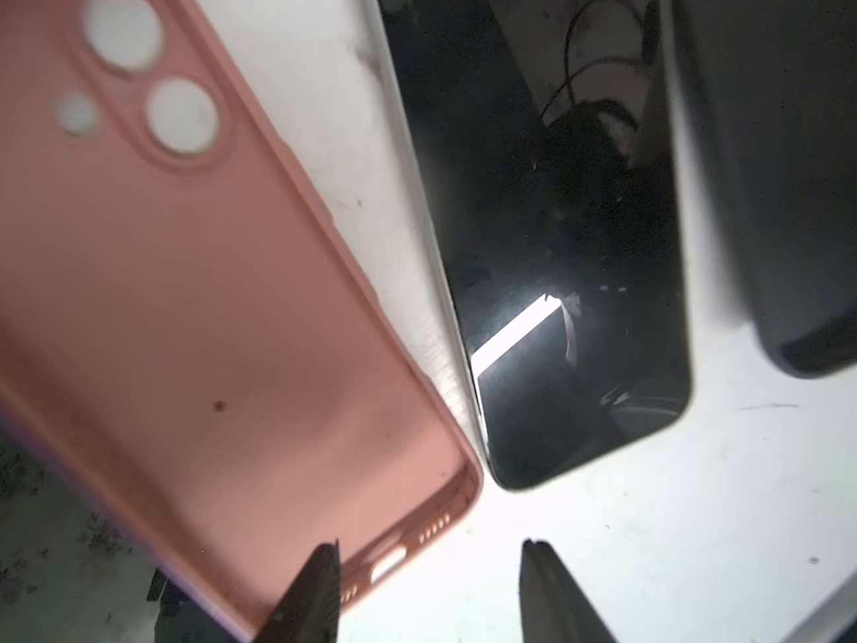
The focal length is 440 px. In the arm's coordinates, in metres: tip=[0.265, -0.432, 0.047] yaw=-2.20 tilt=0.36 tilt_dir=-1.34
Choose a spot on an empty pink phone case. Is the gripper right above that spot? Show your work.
Empty pink phone case: at (119, 269)
Where the gripper would land: (400, 478)
Error right in the picture ≈ -0.062 m
Error up in the picture ≈ 0.058 m
Picture right, in the arm's axes = (cos(yaw), sin(yaw)) = (cos(-2.20), sin(-2.20)) = (-0.589, -0.808)
Picture up, in the arm's axes = (-sin(yaw), cos(yaw)) = (0.808, -0.589)
Move = error right · picture right + error up · picture up = -0.062 · (-0.589, -0.808) + 0.058 · (0.808, -0.589) = (0.083, 0.016) m
Target = tip + move = (0.265, -0.432) + (0.083, 0.016) = (0.348, -0.416) m
Length of the move = √(0.083² + 0.016²) = 0.085 m
Lined up (within 0.02 m)? 0.085 ≥ 0.02, so no
